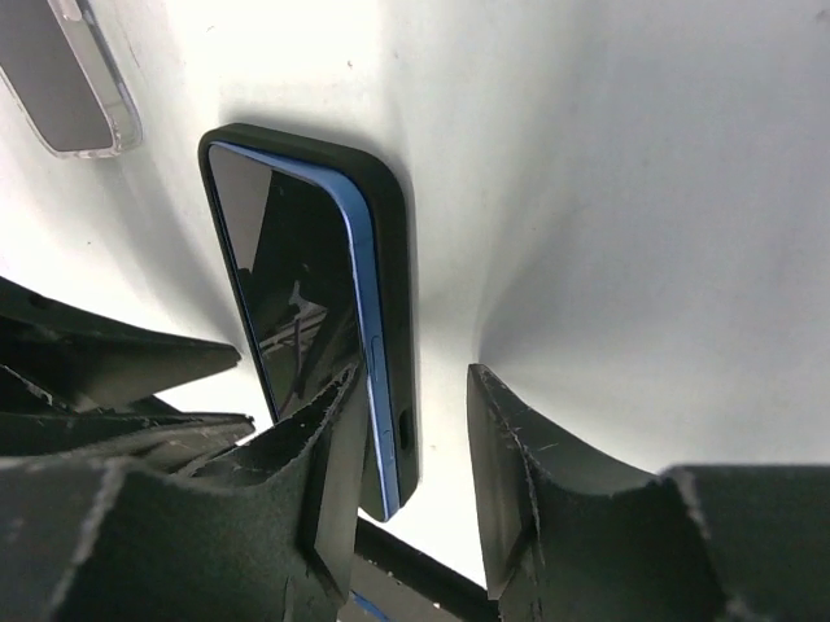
From the end effector fingertips to the phone at (309, 213) it is 5.4 centimeters.
With respect to the gripper tips, the lateral displacement of the black case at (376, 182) is 1.0 centimeters left.
Judging by eye, the black case is 12.8 centimeters from the camera.
